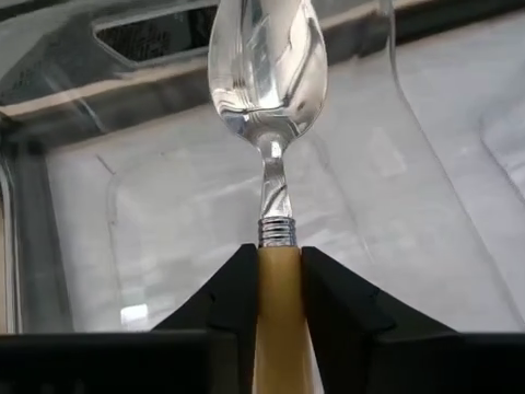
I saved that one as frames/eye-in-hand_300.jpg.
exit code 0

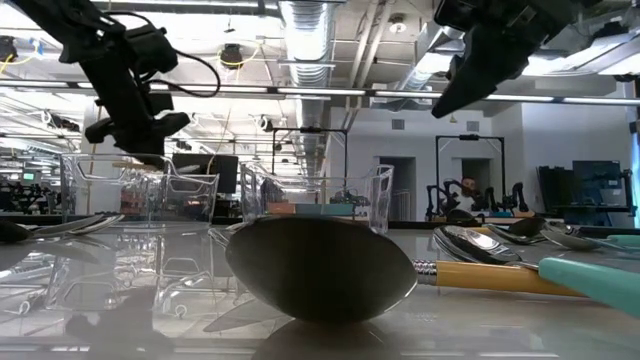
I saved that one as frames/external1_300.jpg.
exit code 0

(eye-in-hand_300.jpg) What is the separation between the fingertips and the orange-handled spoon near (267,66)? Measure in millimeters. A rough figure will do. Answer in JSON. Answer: {"result_mm": 63}
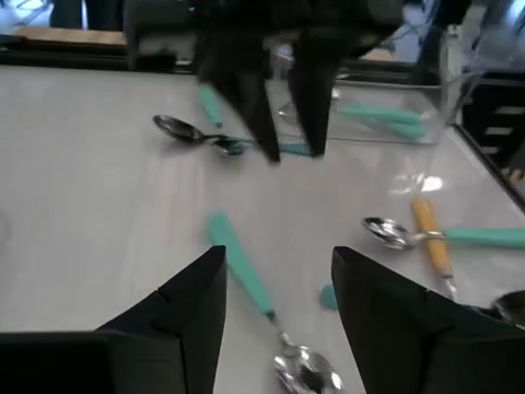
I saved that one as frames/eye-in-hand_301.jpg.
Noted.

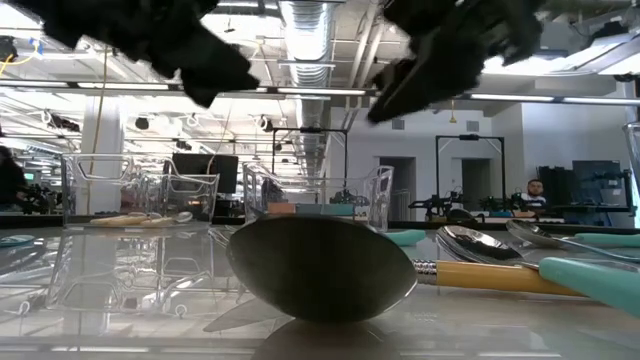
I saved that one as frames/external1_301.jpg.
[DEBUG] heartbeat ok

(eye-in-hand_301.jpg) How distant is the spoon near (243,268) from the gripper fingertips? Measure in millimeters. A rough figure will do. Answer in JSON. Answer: {"result_mm": 195}
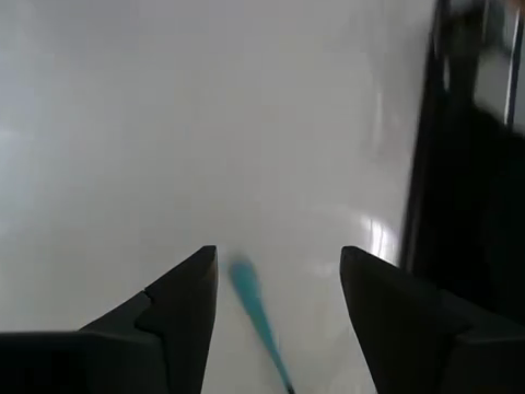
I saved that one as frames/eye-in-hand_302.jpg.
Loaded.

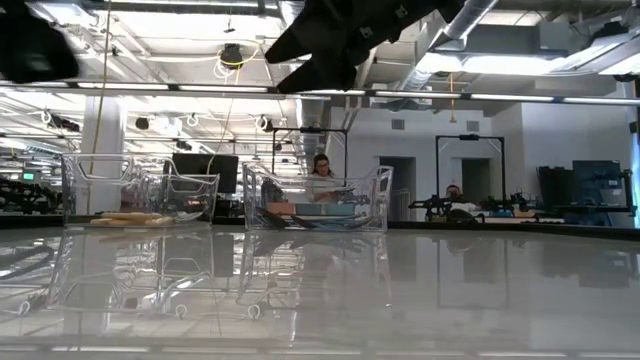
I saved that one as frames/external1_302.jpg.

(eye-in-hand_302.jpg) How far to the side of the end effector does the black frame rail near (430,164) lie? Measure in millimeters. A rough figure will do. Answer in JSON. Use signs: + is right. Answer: {"right_mm": 166}
